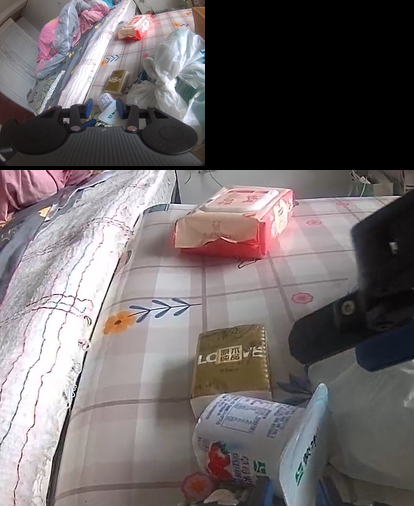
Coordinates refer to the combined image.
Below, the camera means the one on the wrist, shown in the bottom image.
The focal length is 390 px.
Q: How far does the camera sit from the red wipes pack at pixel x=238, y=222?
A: Around 441 millimetres.
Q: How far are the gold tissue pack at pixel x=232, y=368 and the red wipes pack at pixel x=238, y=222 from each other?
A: Straight line: 238 millimetres.
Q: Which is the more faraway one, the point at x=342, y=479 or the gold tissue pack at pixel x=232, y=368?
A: The gold tissue pack at pixel x=232, y=368 is more distant.
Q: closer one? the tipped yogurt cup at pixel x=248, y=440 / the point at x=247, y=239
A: The tipped yogurt cup at pixel x=248, y=440 is the nearer one.
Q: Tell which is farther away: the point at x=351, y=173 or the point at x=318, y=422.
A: The point at x=351, y=173 is more distant.
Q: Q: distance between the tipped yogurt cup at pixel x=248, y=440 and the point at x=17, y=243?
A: I'd say 569 millimetres.
